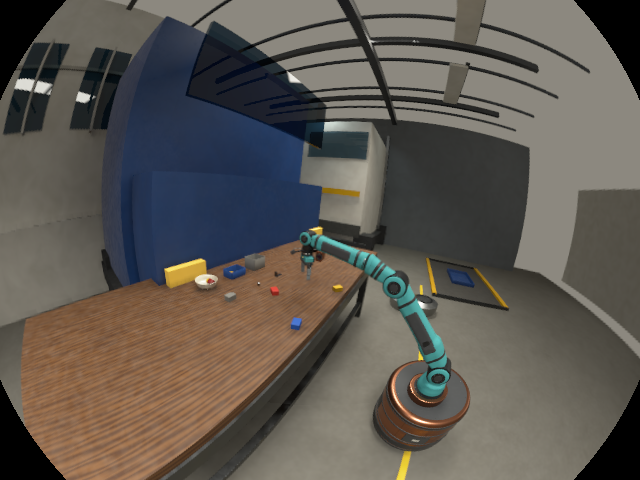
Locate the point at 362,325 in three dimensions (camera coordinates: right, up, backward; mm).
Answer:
(511, -1027, -2352)

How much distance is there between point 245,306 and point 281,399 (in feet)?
2.867

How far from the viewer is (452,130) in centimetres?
522.1

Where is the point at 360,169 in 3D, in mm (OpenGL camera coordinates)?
(890, 1550, -4394)

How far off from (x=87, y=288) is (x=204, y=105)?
2.886 metres

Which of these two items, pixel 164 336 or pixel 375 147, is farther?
pixel 375 147

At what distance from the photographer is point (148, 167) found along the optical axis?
1178 mm

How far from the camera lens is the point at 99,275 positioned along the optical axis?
5.757 ft

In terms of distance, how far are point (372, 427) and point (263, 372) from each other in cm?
109.8

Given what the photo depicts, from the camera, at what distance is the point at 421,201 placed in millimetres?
6134

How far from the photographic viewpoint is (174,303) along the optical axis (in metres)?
0.915

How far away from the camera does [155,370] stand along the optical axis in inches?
19.09

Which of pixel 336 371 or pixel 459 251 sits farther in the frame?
pixel 459 251

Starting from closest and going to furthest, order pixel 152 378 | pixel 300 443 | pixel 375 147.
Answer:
1. pixel 152 378
2. pixel 300 443
3. pixel 375 147

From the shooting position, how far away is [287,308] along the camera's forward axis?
1.089 m

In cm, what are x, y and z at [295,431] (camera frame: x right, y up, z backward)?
(-16.3, -127.5, -98.4)

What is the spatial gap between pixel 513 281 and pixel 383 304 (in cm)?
467.4

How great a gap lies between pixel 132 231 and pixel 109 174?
2.875 feet

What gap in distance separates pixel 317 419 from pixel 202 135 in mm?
2501

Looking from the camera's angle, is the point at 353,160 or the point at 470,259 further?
the point at 470,259

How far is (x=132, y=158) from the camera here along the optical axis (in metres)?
1.029

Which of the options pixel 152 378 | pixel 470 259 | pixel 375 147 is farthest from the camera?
pixel 470 259

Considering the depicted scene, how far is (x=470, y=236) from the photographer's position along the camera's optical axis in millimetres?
5581
